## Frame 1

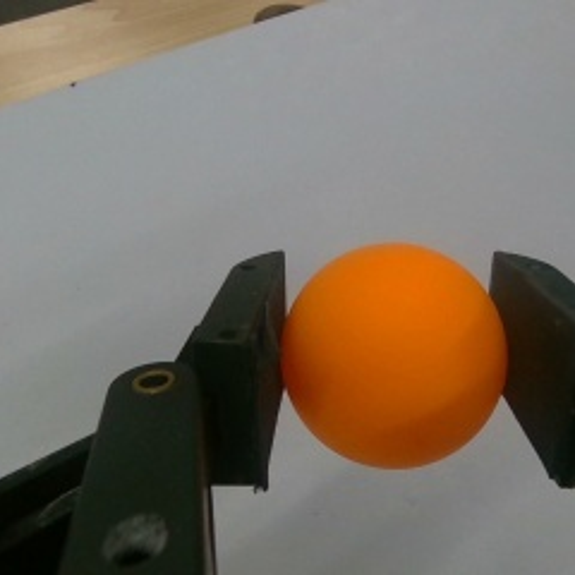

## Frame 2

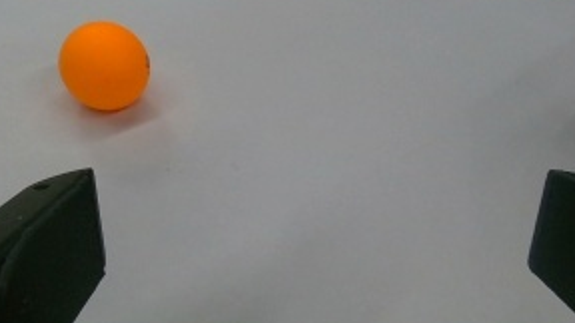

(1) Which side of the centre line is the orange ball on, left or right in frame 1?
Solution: right
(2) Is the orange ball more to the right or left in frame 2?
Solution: left
